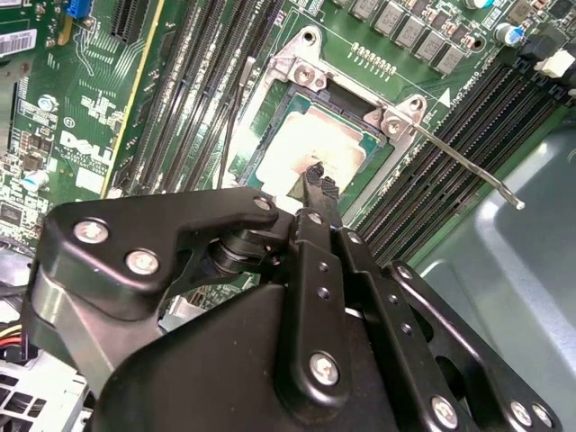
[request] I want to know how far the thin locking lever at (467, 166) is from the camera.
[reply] 168 mm
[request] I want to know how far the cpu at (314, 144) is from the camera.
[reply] 163 mm
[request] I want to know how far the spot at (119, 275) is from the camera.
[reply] 64 mm
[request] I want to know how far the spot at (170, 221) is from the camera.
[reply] 84 mm
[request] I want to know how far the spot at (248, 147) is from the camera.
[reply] 172 mm
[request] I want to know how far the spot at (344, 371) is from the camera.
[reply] 65 mm
